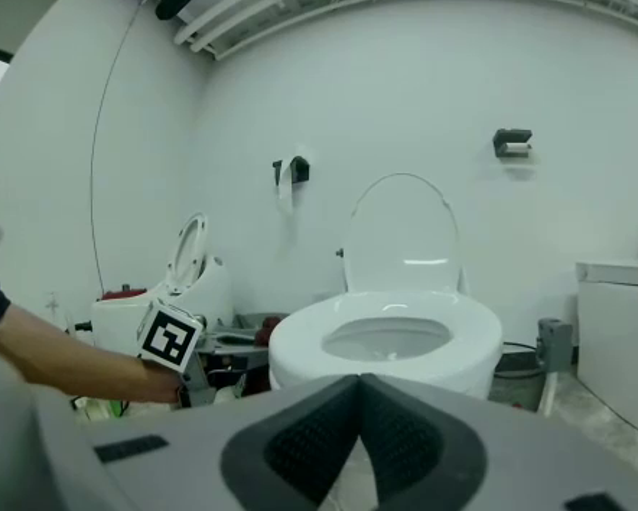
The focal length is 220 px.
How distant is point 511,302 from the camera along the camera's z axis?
728 mm

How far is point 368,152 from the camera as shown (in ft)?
3.47

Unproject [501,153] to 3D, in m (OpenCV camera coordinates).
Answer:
(0.826, -0.495, 0.753)

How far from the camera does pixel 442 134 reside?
89.8 centimetres

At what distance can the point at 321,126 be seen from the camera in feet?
3.90

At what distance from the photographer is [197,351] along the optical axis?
9.83 inches

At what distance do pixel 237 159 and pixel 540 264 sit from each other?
187.4 centimetres

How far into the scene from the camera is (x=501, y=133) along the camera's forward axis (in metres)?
0.70

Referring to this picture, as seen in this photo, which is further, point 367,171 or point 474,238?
point 367,171

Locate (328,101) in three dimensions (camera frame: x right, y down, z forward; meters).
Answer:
(0.028, -0.930, 1.183)

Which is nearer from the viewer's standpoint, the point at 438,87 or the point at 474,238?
the point at 474,238

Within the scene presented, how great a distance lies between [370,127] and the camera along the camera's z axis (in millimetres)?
1061

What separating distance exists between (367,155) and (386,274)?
0.73 metres

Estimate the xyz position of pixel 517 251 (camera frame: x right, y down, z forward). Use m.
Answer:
(0.871, -0.026, 0.730)

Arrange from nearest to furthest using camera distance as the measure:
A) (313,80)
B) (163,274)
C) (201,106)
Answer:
(313,80), (163,274), (201,106)

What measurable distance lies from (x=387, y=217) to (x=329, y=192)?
534mm

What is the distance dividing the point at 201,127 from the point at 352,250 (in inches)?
74.32

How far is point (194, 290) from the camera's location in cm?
90.1

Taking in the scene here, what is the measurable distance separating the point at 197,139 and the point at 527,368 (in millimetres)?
2725

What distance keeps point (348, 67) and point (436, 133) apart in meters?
0.75

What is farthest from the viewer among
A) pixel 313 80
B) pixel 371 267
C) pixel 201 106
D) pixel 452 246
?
pixel 201 106

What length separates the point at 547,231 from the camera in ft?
2.18
